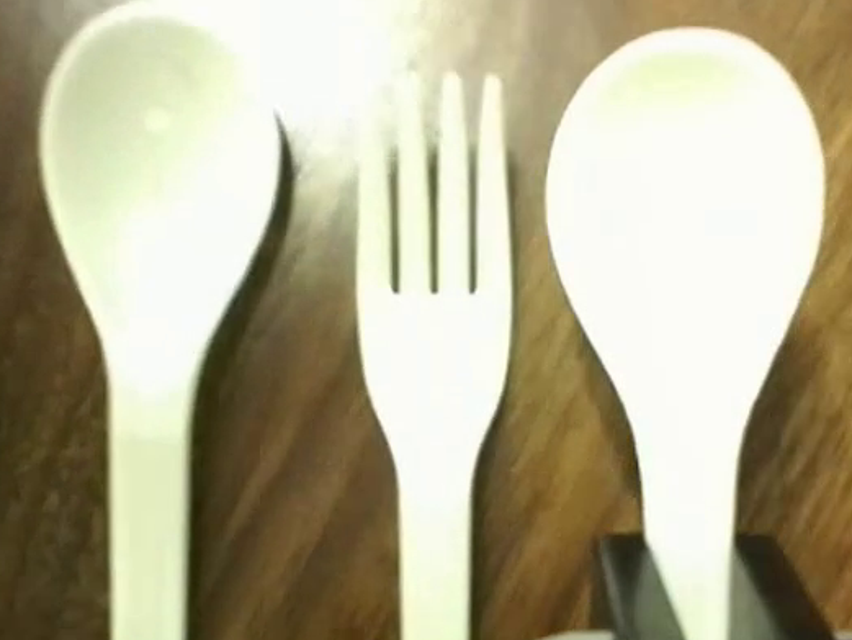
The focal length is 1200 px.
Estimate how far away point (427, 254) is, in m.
0.193
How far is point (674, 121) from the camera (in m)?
0.176
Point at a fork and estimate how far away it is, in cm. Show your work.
Position in the image: (429, 283)
Opposite edges: (363, 375), (504, 375)
Apparent span = 504 − 363 = 141 px
True span ≈ 2.3 cm
Depth = focal length × true span ÷ apparent span = 1200 × 2.3 ÷ 141 = 19.6 cm
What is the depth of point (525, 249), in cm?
19.8
